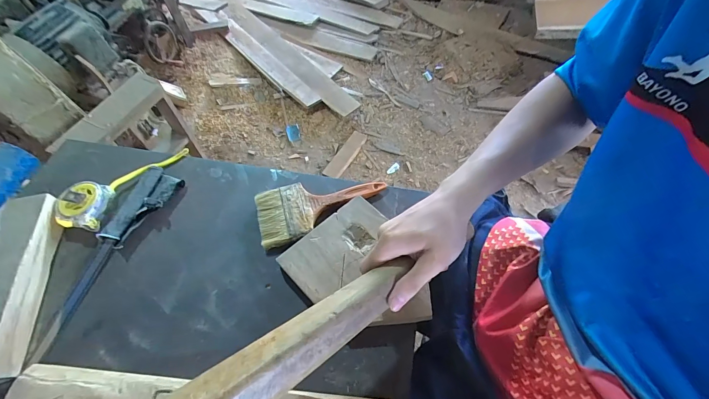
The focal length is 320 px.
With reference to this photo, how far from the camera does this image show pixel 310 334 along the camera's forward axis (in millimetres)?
286

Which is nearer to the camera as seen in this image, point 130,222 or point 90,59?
point 130,222

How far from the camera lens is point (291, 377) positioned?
277mm

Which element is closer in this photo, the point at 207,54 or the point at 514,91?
the point at 514,91

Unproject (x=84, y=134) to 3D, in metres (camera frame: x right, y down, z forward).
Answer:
(-0.749, -0.179, 0.897)

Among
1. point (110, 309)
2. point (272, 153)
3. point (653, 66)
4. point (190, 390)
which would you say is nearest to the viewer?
point (653, 66)

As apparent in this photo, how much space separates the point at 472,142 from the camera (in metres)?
1.50

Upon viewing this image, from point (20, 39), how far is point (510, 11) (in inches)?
86.26

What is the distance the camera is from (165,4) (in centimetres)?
194.1

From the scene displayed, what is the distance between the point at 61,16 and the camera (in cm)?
107.5

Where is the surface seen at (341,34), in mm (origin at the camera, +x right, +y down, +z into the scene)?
(-82, -1014, 1992)

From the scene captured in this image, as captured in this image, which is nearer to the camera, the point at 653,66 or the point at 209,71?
the point at 653,66

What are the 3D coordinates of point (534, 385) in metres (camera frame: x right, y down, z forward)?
(0.192, 0.199, 0.347)

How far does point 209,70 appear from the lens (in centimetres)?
182.1

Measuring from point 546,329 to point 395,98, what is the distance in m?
1.54

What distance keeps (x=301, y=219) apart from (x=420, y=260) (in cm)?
19.4

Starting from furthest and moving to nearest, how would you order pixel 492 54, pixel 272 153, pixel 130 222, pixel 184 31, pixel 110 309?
pixel 184 31 > pixel 492 54 > pixel 272 153 > pixel 130 222 > pixel 110 309

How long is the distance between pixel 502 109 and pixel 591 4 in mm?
553

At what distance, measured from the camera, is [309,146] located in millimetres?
1585

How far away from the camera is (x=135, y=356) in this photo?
15.05 inches

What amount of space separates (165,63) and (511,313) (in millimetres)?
2036

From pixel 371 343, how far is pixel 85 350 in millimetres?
343

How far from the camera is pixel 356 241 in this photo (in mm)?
425
